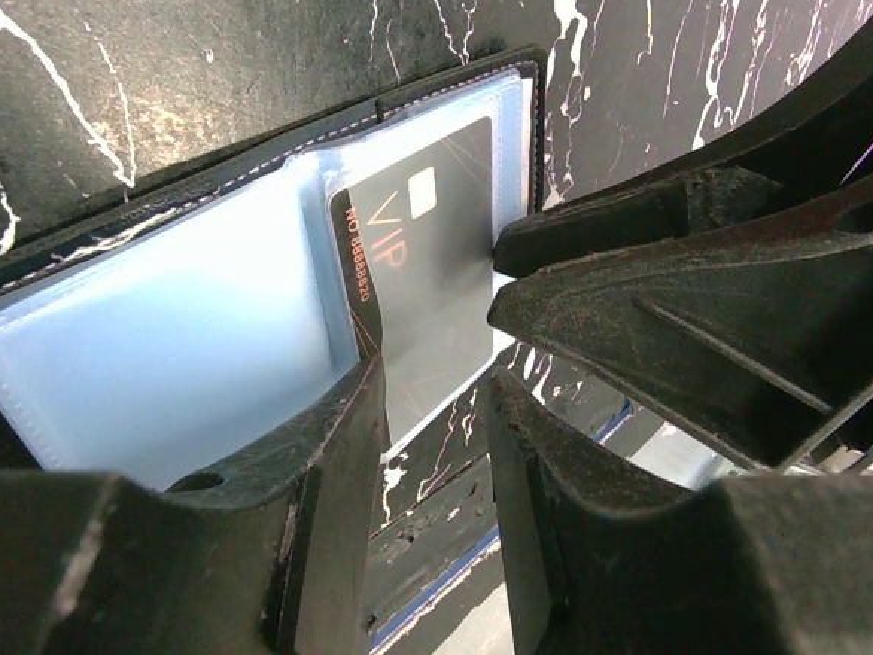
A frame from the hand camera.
The forward offset of the black VIP credit card at [414, 224] from the gripper's fingertips along the gripper's pointing direction is 2.8 centimeters.
For the fingers to line up with the card holder at [157, 334], the hand should shift 5.2 centimeters to the left.
In this image, the depth of the card holder at [157, 334] is roughly 11.1 centimeters.
The lateral offset of the black VIP credit card at [414, 224] from the gripper fingertips is 0.5 centimeters to the left.
